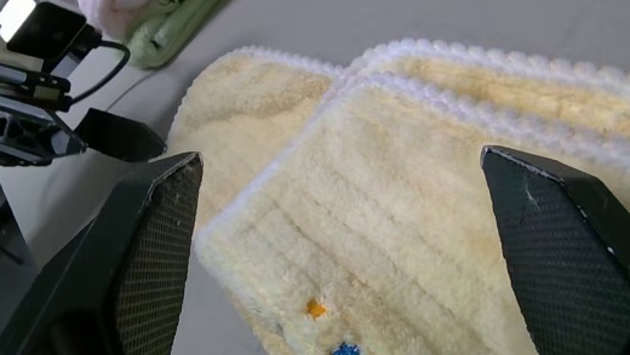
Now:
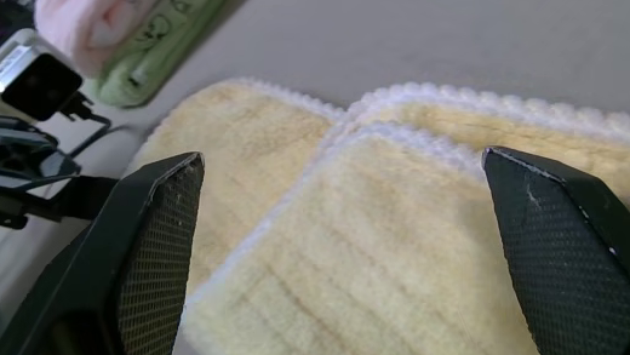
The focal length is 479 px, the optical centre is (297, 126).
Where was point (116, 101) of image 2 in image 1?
[139, 62]
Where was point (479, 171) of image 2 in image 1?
[462, 114]
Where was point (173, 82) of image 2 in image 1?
[193, 45]
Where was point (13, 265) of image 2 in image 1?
[41, 211]
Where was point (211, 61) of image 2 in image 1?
[229, 25]
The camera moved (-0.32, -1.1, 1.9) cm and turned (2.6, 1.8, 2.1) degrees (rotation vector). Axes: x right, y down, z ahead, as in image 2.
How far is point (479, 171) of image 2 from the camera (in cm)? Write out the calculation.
In image 1: (462, 114)
Lens distortion: small
Without the rotation = (462, 114) rotated by (-2.6, -1.8, -2.1) degrees = (445, 130)
Shift in y = 130 - 171 = -41 px
Pixels from centre = 130 - 126 = 4 px
Depth = (focal length * move down - pixels from centre * move ahead) / shift = (479 * (-1.1) - 4 * 1.9) / (-41) = (-526.9 - 7.6) / (-41) = -534.5 / (-41) = 13.0 cm
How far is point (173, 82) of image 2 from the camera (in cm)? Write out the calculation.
In image 1: (193, 45)
Lens distortion: small
Without the rotation = (193, 45) rotated by (-2.6, -1.8, -2.1) degrees = (175, 71)
Shift in y = 71 - 82 = -11 px
Pixels from centre = 71 - 126 = -55 px
Depth = (focal length * move down - pixels from centre * move ahead) / shift = (479 * (-1.1) - (-55) * 1.9) / (-11) = (-526.9 - (-104.5)) / (-11) = -422.4 / (-11) = 38.4 cm
